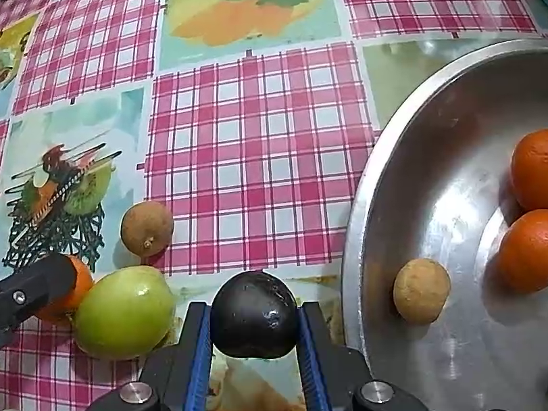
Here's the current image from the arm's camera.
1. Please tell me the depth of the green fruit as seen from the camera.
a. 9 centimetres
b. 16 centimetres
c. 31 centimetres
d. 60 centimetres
b.
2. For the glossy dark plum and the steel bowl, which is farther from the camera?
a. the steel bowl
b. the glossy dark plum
a.
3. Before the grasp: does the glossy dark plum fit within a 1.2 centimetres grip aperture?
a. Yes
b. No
b.
